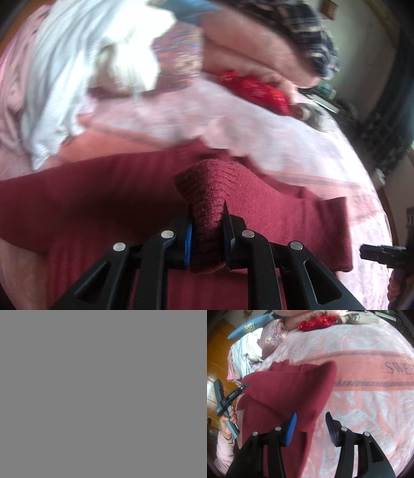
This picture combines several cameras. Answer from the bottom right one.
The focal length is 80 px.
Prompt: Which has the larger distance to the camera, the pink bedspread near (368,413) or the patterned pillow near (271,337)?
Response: the patterned pillow

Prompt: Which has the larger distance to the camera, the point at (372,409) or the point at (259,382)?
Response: the point at (259,382)

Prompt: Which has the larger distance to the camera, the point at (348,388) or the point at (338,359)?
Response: the point at (338,359)

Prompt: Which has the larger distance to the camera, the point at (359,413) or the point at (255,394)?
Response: the point at (255,394)

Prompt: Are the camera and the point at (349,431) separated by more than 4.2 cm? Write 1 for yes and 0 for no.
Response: 1

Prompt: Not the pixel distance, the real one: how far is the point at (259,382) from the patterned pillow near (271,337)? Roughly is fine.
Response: 35 cm

